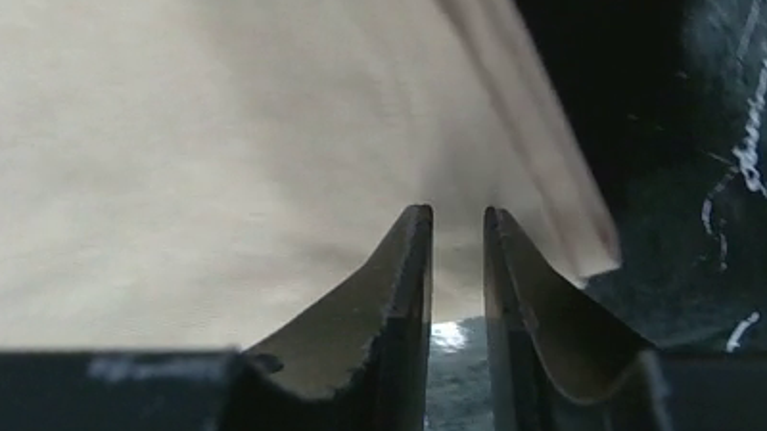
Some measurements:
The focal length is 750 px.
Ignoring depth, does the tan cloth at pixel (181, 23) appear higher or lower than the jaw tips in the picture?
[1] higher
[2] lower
1

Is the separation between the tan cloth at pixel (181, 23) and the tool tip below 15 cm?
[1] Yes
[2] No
1

